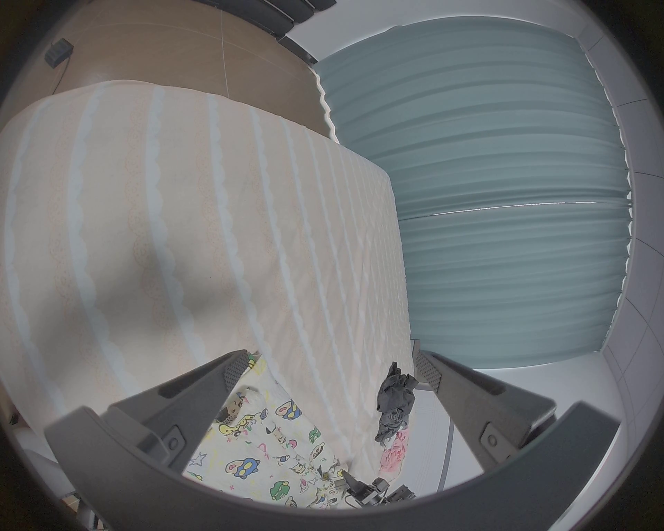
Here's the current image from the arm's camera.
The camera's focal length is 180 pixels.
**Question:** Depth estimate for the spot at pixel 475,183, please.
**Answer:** 101.6 cm.

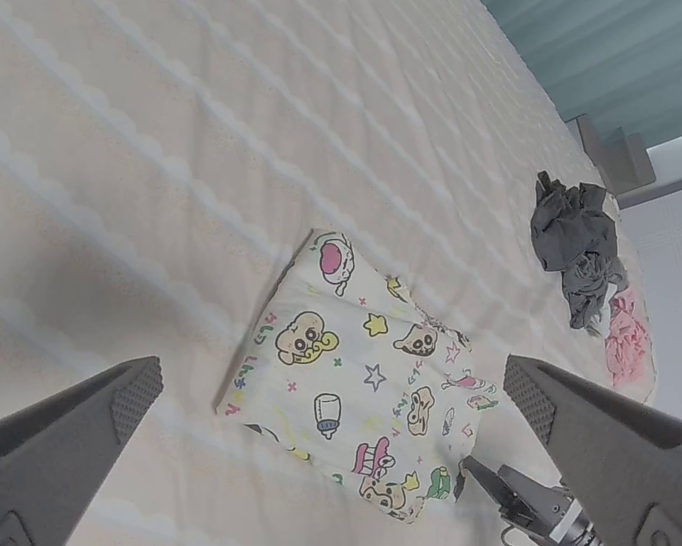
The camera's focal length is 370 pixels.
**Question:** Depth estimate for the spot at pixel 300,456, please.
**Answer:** 29.1 cm.

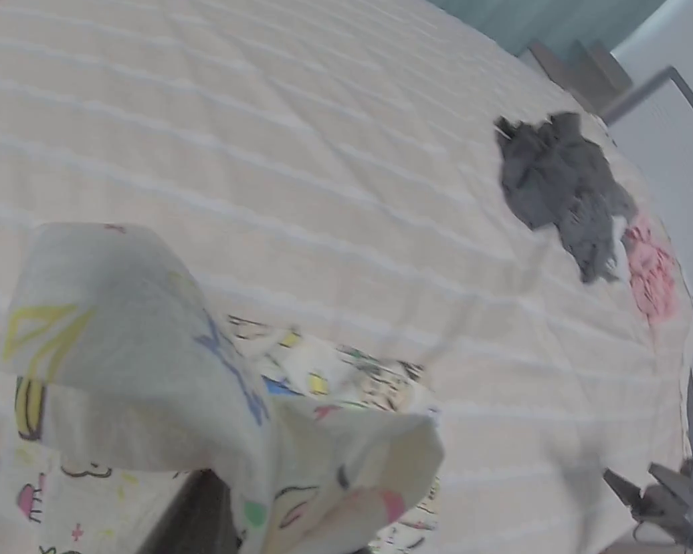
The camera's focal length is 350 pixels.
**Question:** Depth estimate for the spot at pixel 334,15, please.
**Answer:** 60.2 cm.

